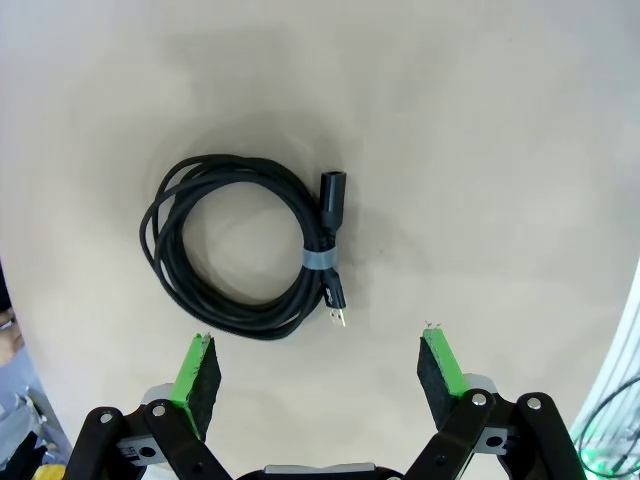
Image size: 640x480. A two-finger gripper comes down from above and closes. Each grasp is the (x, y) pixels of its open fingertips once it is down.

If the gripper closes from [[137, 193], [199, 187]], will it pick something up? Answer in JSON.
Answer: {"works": false, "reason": "finger_hits_object"}

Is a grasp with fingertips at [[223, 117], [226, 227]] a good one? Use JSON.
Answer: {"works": true}

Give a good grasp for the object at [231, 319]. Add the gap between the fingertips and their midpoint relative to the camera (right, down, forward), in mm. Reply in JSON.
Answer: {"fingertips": [[268, 280], [312, 330]], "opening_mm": 45, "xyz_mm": [-18, 39, 239]}

